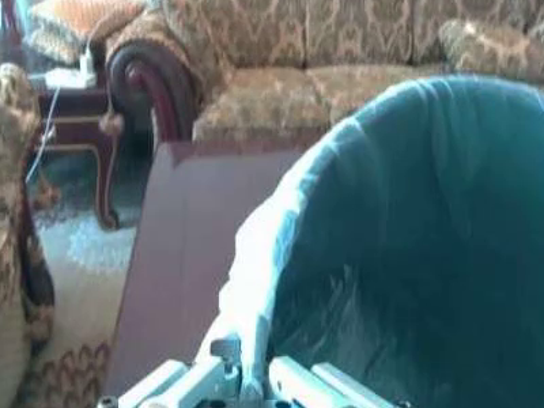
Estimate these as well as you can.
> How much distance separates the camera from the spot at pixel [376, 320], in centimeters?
I'd estimate 25.0 cm.
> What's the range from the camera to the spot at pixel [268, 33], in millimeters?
It's about 2174 mm away.
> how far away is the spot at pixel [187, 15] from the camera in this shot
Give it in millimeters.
Somewhere near 1705 mm.
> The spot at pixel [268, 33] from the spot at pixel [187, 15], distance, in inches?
Looks like 22.4 in.
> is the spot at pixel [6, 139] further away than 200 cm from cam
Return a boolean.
false
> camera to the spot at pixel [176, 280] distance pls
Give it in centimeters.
Close to 78.1 cm.
